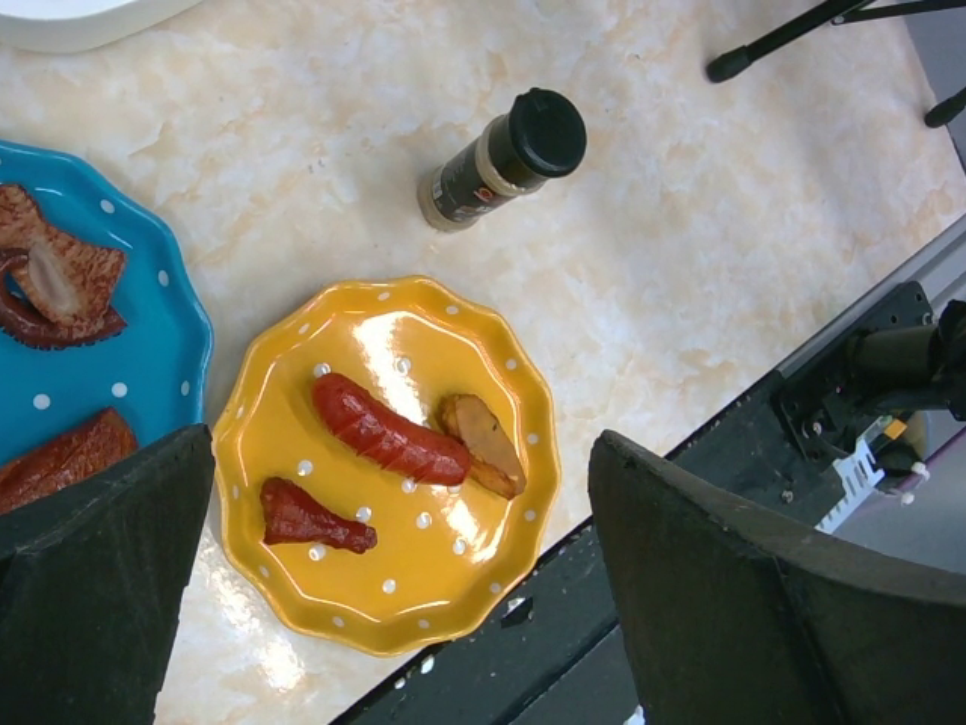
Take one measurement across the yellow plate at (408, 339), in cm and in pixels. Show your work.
Actual size: about 19.2 cm
Opposite edges: (367, 283), (406, 650)
Size in the image = sqrt((406 - 367)^2 + (650 - 283)^2) = 369 px
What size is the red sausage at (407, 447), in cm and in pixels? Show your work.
Actual size: about 9.0 cm
Opposite edges: (313, 393), (462, 478)
Size in the image = sqrt((462 - 313)^2 + (478 - 393)^2) = 172 px
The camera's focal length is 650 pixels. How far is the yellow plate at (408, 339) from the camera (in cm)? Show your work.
Distance from the camera = focal length * actual size / size in the image = 650 * 19.2 / 369 = 33.8 cm
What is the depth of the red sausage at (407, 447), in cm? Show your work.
Distance from the camera = focal length * actual size / size in the image = 650 * 9.0 / 172 = 34.0 cm
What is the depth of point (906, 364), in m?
0.45
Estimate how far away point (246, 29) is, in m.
0.35
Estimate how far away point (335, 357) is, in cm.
34.9
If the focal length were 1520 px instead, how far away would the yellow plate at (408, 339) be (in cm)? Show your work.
Distance from the camera = focal length * actual size / size in the image = 1520 * 19.2 / 369 = 79.1 cm
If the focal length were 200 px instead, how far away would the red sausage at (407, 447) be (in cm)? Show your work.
Distance from the camera = focal length * actual size / size in the image = 200 * 9.0 / 172 = 10.5 cm
